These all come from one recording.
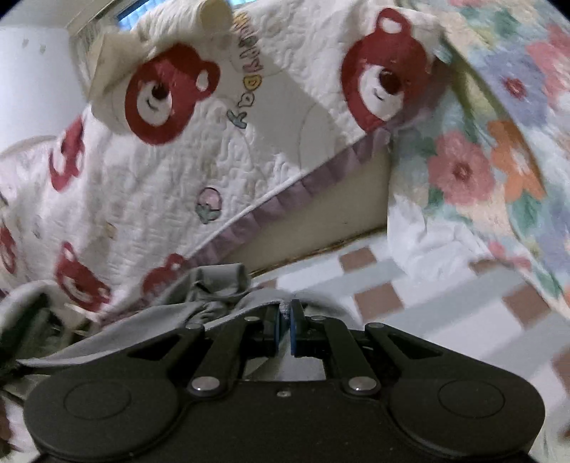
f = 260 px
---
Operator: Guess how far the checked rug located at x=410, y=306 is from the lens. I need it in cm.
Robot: 34.9 centimeters.
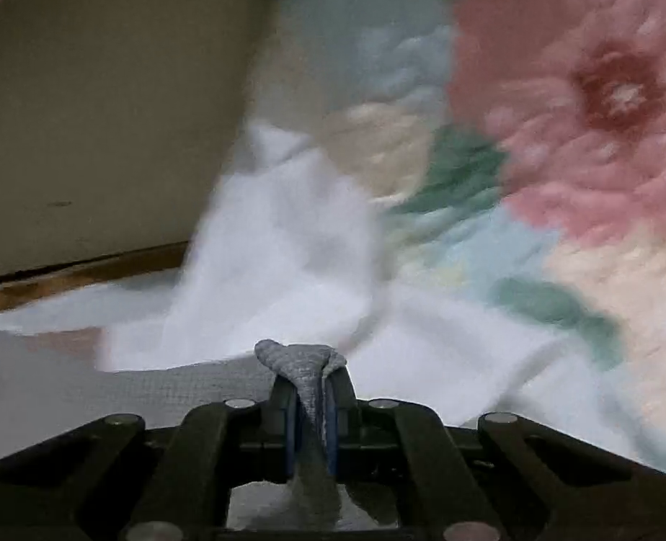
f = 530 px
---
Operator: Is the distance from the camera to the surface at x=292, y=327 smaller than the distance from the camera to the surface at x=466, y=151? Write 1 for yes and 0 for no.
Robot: 1
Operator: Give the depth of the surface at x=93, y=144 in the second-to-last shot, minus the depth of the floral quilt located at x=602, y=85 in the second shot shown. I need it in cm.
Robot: 29.4 centimeters.
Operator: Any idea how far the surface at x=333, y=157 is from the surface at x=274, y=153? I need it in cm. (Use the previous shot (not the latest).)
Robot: 11.6 centimeters.
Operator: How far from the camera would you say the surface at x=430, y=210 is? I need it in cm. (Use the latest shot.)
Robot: 22.0 centimeters.
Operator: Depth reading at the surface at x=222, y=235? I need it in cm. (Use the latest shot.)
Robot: 21.7 centimeters.
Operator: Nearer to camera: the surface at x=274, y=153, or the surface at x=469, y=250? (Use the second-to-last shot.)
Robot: The surface at x=469, y=250.
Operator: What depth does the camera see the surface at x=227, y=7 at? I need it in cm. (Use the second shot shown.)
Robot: 20.0 centimeters.
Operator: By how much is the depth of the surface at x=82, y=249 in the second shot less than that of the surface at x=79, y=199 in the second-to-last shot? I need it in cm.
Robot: 26.9 centimeters.
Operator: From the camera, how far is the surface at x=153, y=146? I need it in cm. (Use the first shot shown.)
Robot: 49.0 centimeters.
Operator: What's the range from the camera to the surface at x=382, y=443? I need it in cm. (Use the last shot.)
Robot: 9.1 centimeters.
